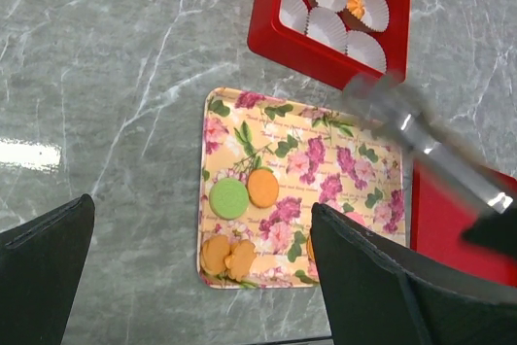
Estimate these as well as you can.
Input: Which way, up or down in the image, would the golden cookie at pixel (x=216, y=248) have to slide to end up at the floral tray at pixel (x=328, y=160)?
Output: Up.
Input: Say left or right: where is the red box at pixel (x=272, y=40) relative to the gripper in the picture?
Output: Right.
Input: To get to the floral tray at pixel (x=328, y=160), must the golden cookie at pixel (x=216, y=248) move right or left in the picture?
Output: Right.
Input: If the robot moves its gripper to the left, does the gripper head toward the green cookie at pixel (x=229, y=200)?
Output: No.
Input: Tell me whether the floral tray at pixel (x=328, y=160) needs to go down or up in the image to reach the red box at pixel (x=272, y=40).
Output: Up.
